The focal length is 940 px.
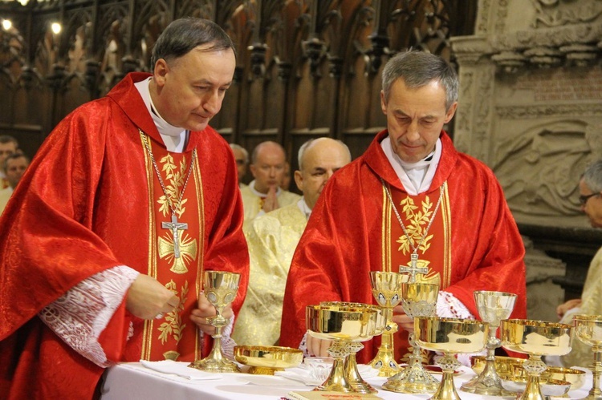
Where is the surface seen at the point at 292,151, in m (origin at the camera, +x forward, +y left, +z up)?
(10.70, 0.10, 0.56)

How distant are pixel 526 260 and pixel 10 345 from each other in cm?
547

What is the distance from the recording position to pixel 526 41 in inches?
312

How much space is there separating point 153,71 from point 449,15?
571 cm

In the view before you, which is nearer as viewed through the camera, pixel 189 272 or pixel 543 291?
pixel 189 272

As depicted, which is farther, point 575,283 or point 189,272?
point 575,283

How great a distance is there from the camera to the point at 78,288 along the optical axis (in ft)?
9.89

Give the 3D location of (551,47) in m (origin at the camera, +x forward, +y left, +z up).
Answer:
(7.82, -2.09, 1.27)

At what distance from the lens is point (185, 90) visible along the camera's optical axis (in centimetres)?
331

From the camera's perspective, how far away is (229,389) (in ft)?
8.71

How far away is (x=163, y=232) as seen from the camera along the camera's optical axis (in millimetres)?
3434

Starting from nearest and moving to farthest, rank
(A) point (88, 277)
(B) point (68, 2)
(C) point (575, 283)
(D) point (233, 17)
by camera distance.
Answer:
(A) point (88, 277) < (C) point (575, 283) < (D) point (233, 17) < (B) point (68, 2)

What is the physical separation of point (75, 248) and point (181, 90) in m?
0.69

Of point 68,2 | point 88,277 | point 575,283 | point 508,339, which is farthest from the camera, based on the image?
point 68,2

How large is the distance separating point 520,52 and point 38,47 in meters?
8.71

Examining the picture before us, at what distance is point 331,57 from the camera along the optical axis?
32.8 feet

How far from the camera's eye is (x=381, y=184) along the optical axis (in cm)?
376

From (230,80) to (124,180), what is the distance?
525 millimetres

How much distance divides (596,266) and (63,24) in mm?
10155

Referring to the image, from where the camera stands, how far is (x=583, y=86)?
776cm

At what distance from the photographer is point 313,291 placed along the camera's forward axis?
3488 millimetres

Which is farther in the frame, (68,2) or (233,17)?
(68,2)

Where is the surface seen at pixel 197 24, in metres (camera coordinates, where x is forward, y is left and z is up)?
(3.35, 0.37, 0.63)
